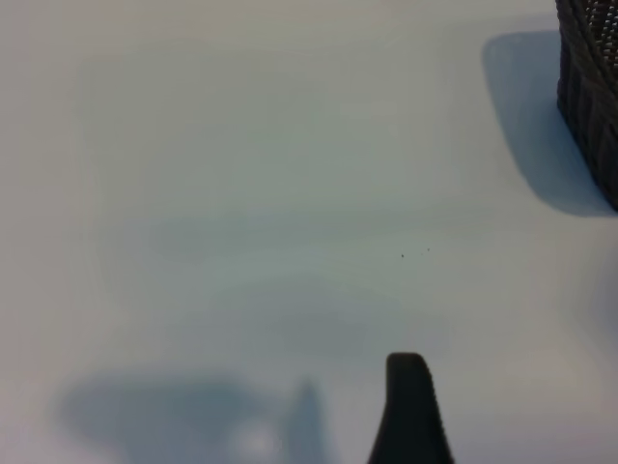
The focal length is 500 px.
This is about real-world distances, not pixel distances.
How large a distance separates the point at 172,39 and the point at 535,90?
308 mm

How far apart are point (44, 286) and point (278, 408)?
0.17 meters

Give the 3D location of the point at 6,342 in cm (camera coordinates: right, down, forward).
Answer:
(-18.3, 7.3, 29.8)

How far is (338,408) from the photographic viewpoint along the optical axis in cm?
27.8

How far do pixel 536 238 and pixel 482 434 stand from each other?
0.14 meters

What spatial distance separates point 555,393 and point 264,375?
166 mm

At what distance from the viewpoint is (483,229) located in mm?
339

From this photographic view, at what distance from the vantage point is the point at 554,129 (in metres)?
0.39

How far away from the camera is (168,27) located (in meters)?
0.44

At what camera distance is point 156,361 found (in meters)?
0.29

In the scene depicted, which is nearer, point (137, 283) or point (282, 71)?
point (137, 283)

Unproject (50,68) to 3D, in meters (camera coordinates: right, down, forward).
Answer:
(-0.217, -0.124, 0.412)

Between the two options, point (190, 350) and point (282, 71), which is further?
point (282, 71)

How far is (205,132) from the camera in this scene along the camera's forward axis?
1.248ft

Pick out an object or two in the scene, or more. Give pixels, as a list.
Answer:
- basket (589,96)

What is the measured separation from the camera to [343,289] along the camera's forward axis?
315mm

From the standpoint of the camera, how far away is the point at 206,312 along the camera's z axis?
0.31 metres

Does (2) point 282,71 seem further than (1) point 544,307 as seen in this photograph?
Yes
